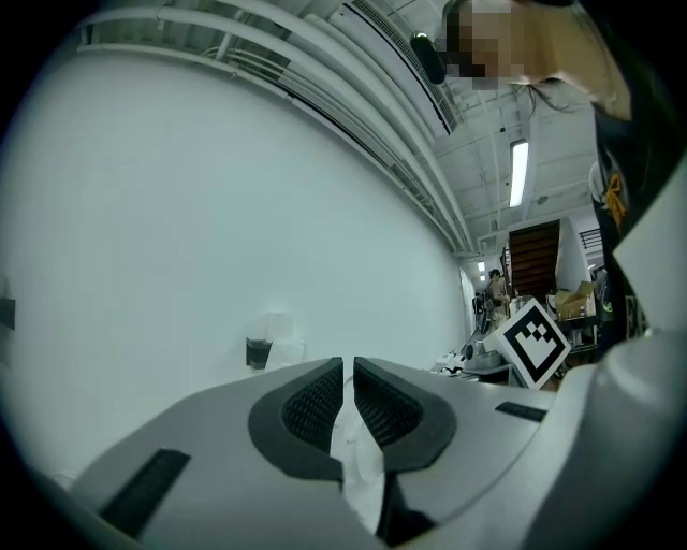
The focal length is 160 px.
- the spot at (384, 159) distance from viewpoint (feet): 4.6
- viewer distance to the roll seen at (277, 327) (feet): 1.7
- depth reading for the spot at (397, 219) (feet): 5.1
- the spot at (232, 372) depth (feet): 1.4
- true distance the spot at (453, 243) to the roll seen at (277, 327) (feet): 11.5
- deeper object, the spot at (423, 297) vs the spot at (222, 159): spot at (423, 297)
